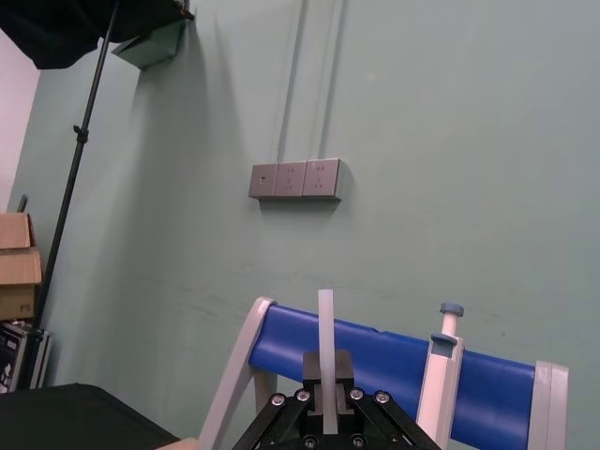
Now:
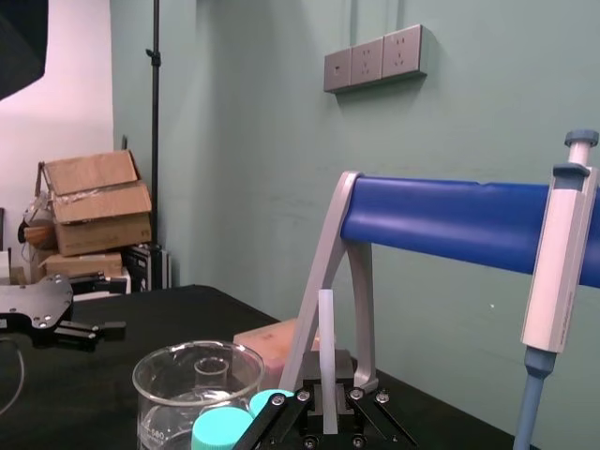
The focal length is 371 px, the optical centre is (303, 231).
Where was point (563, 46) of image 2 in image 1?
[445, 200]
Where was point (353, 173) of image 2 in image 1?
[267, 301]
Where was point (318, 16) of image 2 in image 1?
[251, 130]
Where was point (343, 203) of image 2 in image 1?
[255, 329]
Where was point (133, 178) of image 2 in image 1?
[25, 244]
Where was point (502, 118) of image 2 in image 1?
[400, 249]
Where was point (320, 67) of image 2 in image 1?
[247, 173]
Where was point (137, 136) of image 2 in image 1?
[40, 200]
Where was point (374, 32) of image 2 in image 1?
[299, 155]
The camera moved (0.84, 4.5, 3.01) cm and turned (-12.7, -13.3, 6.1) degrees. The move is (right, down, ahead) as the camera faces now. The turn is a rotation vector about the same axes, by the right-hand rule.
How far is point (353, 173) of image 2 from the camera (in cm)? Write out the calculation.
Same point in image 1: (267, 301)
Lens distortion: small
Without the rotation = (267, 301) rotated by (12.7, 13.3, -6.1) degrees = (357, 217)
Shift in y = 217 - 173 = 44 px
Pixels from centre = 217 - 231 = -14 px
Depth = (focal length × move down - pixels from centre × move ahead) / shift = (371 × 4.5 - (-14) × 3.01) / 44 = (1669.5 - (-42.14)) / 44 = 1711.64 / 44 = 38.9 cm
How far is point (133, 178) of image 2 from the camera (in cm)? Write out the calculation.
Same point in image 1: (25, 244)
Lens distortion: small
Without the rotation = (25, 244) rotated by (12.7, 13.3, -6.1) degrees = (138, 186)
Shift in y = 186 - 178 = 8 px, too small to triangulate
Estimated depth ≈ 179.8 cm
